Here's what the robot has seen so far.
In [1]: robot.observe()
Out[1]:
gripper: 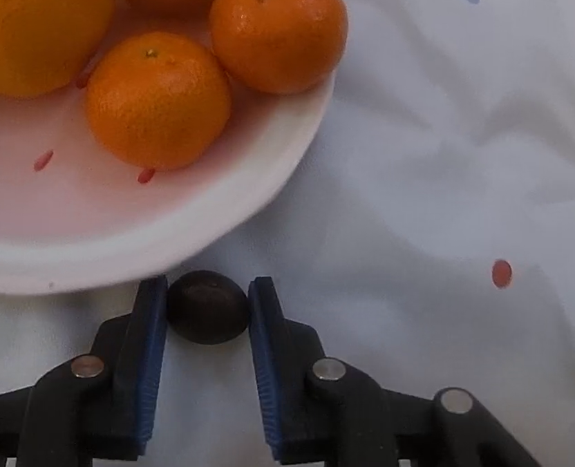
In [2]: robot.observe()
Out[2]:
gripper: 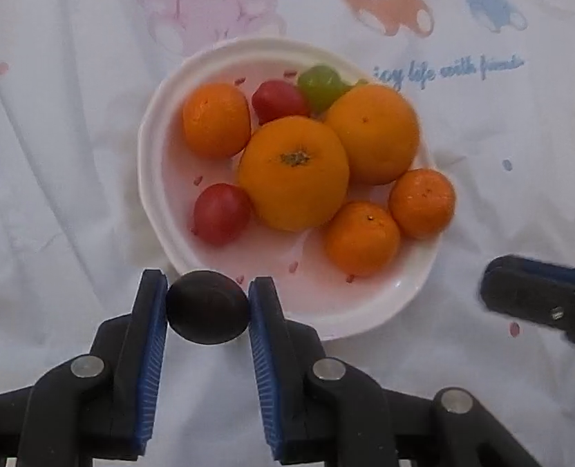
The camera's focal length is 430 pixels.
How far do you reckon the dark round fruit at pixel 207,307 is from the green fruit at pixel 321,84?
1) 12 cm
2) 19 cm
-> 2) 19 cm
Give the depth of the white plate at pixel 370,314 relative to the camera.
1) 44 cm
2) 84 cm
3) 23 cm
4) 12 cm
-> 3) 23 cm
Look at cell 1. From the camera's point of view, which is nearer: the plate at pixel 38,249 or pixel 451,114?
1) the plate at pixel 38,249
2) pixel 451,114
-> 1) the plate at pixel 38,249
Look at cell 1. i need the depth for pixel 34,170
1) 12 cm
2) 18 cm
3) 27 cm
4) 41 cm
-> 1) 12 cm
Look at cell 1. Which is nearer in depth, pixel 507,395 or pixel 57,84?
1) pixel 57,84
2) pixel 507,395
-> 1) pixel 57,84
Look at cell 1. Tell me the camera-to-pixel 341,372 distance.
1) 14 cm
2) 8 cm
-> 2) 8 cm
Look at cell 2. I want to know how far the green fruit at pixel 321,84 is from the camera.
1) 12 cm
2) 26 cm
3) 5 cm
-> 2) 26 cm
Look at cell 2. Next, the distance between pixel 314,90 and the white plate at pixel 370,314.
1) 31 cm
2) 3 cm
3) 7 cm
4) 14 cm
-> 4) 14 cm
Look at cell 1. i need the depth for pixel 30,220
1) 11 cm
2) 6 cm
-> 1) 11 cm
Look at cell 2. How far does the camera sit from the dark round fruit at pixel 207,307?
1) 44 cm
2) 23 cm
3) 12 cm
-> 3) 12 cm
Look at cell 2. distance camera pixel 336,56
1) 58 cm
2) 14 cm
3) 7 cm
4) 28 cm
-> 4) 28 cm
